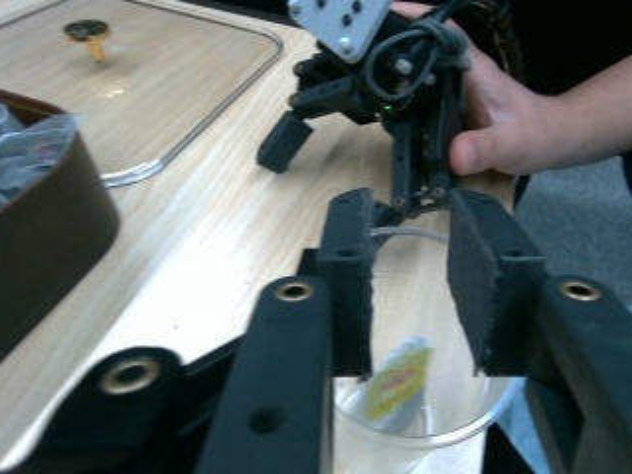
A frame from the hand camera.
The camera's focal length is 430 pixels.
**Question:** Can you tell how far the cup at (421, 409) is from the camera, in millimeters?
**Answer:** The cup at (421, 409) sits about 199 mm away.

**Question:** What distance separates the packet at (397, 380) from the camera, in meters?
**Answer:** That's 0.205 m.

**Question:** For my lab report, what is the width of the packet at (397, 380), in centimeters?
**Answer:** I'd put it at 2.7 cm.

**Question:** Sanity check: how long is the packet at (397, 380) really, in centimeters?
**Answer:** Roughly 5.0 cm at its longest.

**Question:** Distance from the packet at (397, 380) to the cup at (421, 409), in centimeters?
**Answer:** 1.7 cm or so.

